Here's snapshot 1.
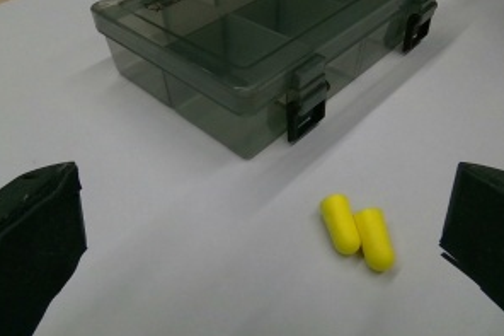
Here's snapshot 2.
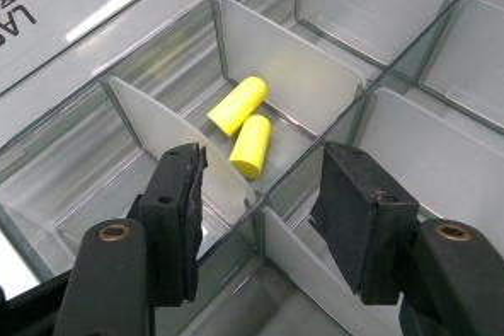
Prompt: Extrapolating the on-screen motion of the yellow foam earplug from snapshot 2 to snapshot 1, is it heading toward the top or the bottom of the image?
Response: the bottom

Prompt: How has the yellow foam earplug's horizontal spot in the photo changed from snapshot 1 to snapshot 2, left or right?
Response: left

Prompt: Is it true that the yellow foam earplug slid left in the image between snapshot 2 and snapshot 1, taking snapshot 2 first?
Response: no

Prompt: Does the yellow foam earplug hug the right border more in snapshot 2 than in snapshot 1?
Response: no

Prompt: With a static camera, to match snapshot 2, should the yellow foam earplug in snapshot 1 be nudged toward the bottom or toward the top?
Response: toward the top

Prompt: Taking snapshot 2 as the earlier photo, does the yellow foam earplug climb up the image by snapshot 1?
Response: no

